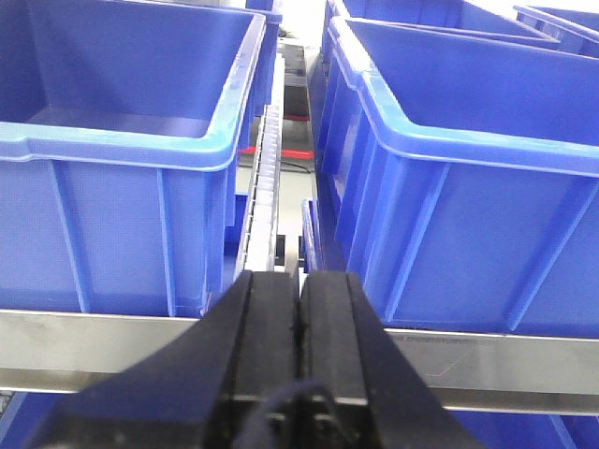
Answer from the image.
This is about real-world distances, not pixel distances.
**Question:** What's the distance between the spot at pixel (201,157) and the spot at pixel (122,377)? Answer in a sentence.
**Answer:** The spot at pixel (201,157) and the spot at pixel (122,377) sit about 8.3 inches from each other.

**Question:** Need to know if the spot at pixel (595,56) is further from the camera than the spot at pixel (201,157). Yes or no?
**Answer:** Yes

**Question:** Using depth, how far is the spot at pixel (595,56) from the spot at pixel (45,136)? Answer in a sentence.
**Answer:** The 3D distance between the spot at pixel (595,56) and the spot at pixel (45,136) comes to 23.5 inches.

